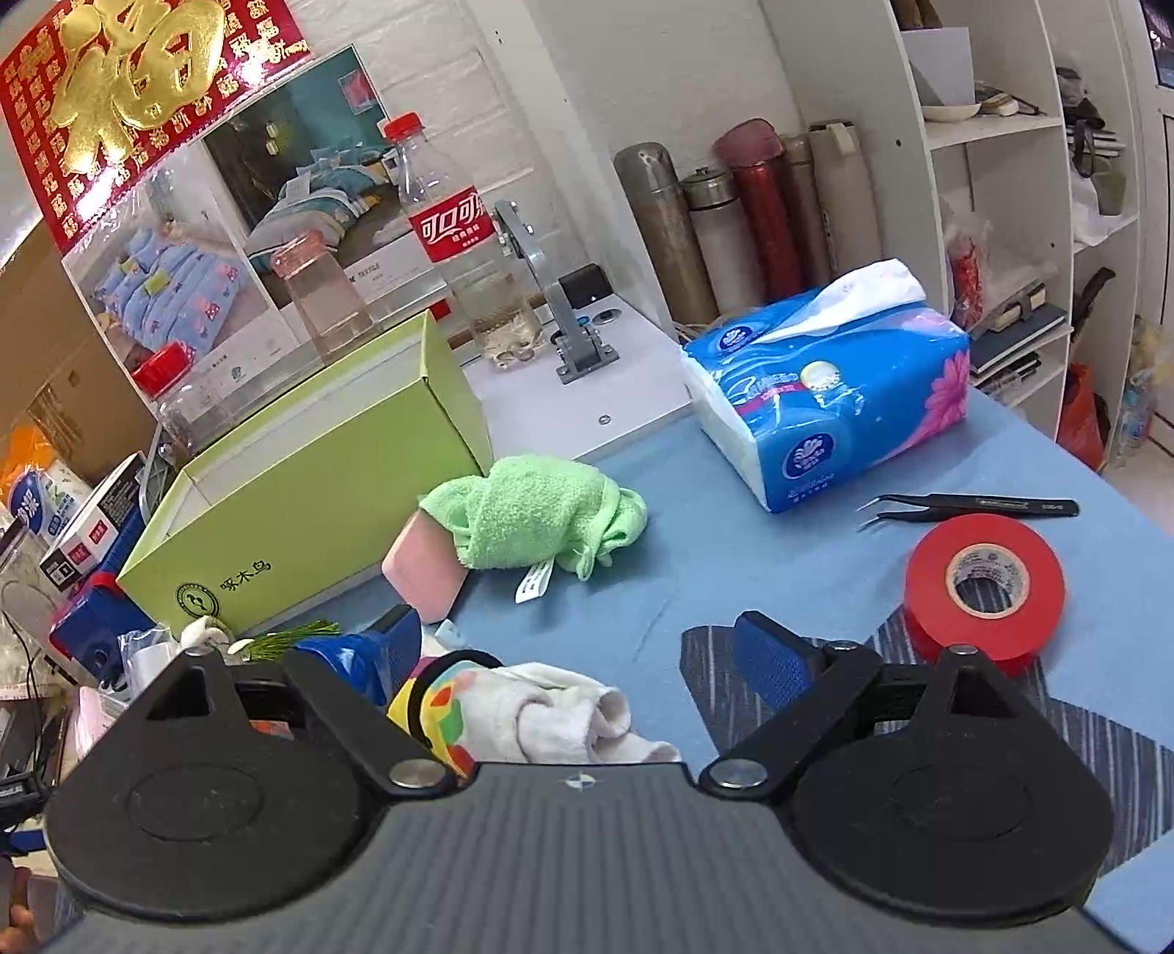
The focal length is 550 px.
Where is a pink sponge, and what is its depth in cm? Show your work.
Location: (426, 573)
Edges: (394, 542), (458, 595)
Apparent size = √((458 − 394)² + (595 − 542)²) = 83 px
True size ≈ 4.5 cm
Depth = focal length × true size ÷ apparent size = 550 × 4.5 ÷ 83 = 29.8 cm
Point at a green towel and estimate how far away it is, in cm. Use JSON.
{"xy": [536, 518], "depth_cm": 26.2}
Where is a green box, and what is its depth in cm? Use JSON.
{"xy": [307, 478], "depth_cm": 28.7}
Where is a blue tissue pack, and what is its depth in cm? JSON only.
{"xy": [830, 380], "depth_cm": 22.2}
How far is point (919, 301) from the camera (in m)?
0.23
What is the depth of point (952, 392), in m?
0.22
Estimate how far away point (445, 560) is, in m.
0.29
